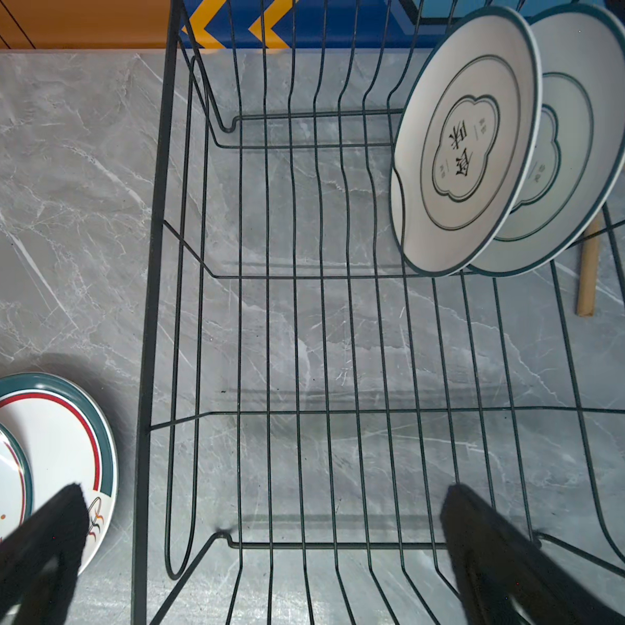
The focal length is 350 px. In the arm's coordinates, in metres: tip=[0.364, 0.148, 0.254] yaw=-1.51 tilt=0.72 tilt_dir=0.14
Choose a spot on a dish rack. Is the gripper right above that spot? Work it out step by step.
Dish rack: pixel (345, 383)
Going straight down, the gripper lands at: (283, 427)
Error right in the image ≈ 0.060 m
Error up in the image ≈ 0.038 m
Image right, in the arm's axes = (cos(yaw), sin(yaw)) = (cos(-1.51), sin(-1.51)) = (0.061, -0.998)
Image up, in the arm's axes = (-sin(yaw), cos(yaw)) = (0.998, 0.061)
Move = error right × image right + error up × image up = 0.060 × (0.061, -0.998) + 0.038 × (0.998, 0.061) = (0.042, -0.058) m
Target = tip + move = (0.364, 0.148) + (0.042, -0.058) = (0.406, 0.090) m
Distance to move = √(0.042² + (-0.058)²) = 0.072 m
Lined up (within 0.02 m)? 0.072 ≥ 0.02, so no
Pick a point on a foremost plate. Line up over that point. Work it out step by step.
Foremost plate: pixel (470, 115)
Going straight down, the gripper lands at: (283, 427)
Error right in the image ≈ 0.149 m
Error up in the image ≈ 0.219 m
Image right, in the arm's axes = (cos(yaw), sin(yaw)) = (cos(-1.51), sin(-1.51)) = (0.061, -0.998)
Image up, in the arm's axes = (-sin(yaw), cos(yaw)) = (0.998, 0.061)
Move = error right × image right + error up × image up = 0.149 × (0.061, -0.998) + 0.219 × (0.998, 0.061) = (0.228, -0.135) m
Target = tip + move = (0.364, 0.148) + (0.228, -0.135) = (0.592, 0.013) m
Distance to move = √(0.228² + (-0.135)²) = 0.265 m
Lined up already (within 0.02 m)? 0.265 ≥ 0.02, so no
